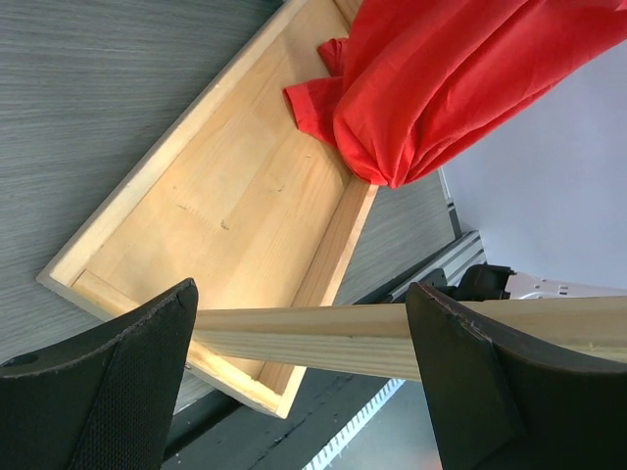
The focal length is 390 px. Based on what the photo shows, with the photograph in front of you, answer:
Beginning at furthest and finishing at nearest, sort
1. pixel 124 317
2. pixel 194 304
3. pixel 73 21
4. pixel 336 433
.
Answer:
pixel 336 433 → pixel 73 21 → pixel 194 304 → pixel 124 317

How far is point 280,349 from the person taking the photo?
0.764 ft

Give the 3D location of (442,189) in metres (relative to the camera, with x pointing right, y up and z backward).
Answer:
(0.254, 0.095, -0.764)

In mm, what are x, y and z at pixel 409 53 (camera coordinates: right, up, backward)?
(101, 194, -403)

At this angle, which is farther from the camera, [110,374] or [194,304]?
[194,304]

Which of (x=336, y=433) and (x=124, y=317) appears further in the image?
(x=336, y=433)

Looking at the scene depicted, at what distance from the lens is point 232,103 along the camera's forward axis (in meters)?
0.426

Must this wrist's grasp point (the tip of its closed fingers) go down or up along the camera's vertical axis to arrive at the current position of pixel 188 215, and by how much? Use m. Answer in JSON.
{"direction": "up", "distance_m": 0.039}

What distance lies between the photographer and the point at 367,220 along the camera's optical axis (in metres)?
0.578

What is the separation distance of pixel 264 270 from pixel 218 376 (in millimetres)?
133

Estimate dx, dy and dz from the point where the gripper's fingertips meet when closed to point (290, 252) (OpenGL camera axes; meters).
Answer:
(-0.025, 0.001, -0.304)

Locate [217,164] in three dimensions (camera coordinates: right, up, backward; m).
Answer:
(-0.101, 0.076, -0.401)

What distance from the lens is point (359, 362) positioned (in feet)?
0.638

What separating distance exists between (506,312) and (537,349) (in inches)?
2.16

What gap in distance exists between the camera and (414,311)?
0.456 ft

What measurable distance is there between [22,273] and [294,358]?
0.695ft

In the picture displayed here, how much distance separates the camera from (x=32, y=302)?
28.0 cm

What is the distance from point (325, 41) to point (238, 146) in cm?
25.3

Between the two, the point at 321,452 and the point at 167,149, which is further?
the point at 321,452

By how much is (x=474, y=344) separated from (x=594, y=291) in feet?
1.592

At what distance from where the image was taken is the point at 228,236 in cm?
39.8

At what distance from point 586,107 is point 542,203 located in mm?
184

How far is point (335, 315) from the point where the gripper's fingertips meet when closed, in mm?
53

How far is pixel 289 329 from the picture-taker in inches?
8.37

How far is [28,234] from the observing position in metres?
0.284

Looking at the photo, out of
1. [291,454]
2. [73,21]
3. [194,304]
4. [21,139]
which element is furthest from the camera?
[291,454]

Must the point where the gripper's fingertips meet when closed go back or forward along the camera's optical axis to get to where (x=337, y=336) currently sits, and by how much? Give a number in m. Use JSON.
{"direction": "forward", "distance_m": 0.037}
